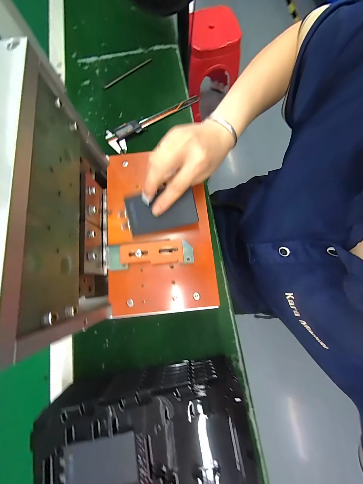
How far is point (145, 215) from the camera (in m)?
0.218
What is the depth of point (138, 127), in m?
0.390
